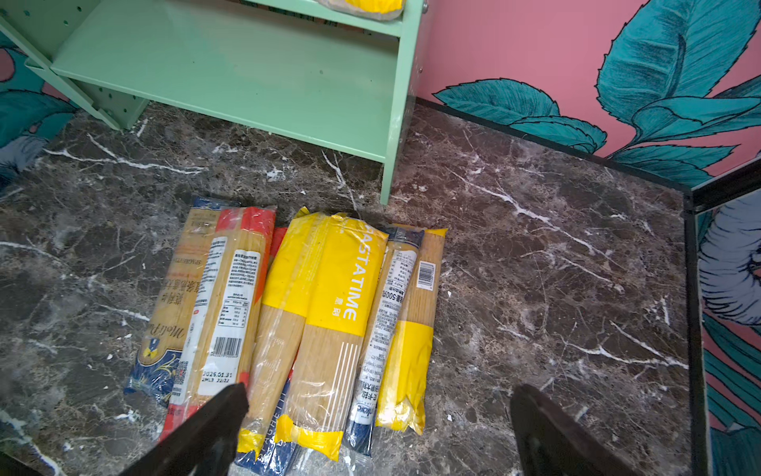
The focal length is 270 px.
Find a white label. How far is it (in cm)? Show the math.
Pixel: (220, 369)
Edges: (217, 320), (246, 327)
Size in pixels = sqrt((246 - 217)^2 + (327 - 320)^2) = 30 px
Actual size: about 3.4 cm
Depth = focal length * actual size / size in pixels = 270 * 3.4 / 30 = 30.6 cm
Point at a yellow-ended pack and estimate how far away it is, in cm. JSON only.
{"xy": [405, 375], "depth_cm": 34.1}
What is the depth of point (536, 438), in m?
0.074
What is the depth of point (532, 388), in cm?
8.3
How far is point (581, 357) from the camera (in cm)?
39.1
